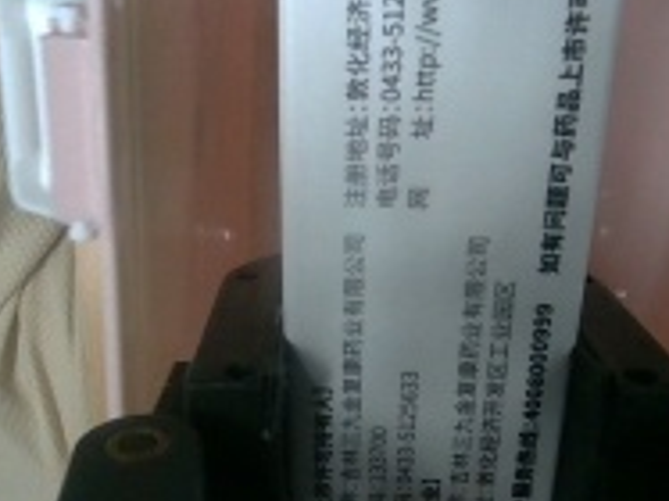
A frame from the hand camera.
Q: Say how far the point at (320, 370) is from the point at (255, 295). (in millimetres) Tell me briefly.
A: approx 17 millimetres
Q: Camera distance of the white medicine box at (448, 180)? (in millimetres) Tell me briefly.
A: It's roughly 76 millimetres from the lens.
